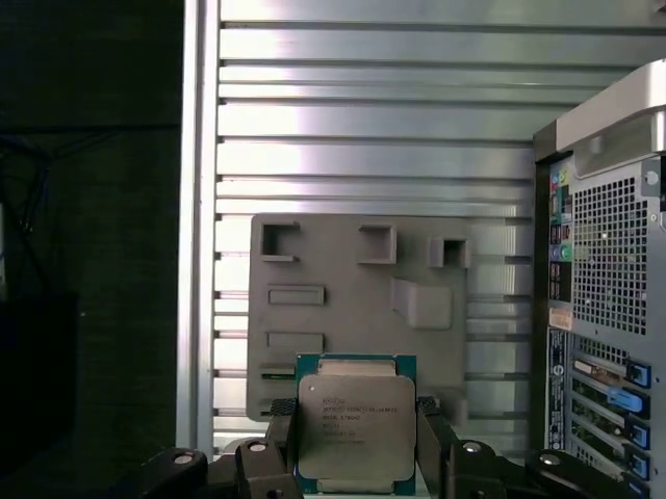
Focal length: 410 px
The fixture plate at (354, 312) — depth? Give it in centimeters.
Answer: About 41.4 centimeters.
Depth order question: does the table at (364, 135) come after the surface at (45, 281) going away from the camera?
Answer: No.
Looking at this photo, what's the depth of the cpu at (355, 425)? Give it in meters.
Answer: About 0.149 meters.
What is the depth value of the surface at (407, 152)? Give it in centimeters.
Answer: About 42.3 centimeters.
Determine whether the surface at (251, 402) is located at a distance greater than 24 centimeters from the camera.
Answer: Yes.
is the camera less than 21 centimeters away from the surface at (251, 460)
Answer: Yes.
